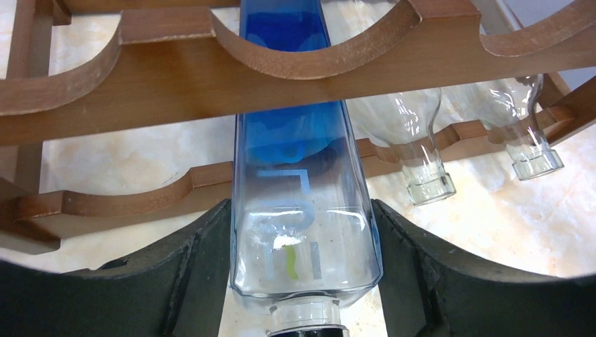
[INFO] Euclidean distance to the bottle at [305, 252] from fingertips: 3 cm.
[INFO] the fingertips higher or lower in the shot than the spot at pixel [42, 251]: Higher.
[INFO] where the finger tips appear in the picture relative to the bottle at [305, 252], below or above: Above.
